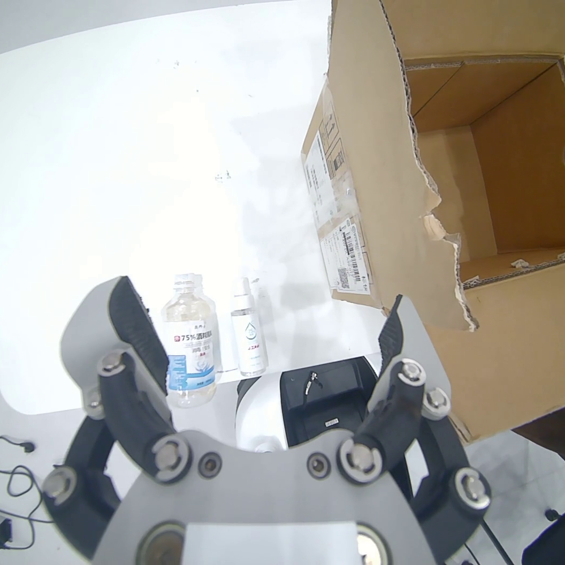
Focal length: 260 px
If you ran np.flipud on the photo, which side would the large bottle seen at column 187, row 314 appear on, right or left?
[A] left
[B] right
A
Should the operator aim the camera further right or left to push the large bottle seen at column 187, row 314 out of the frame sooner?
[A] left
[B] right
B
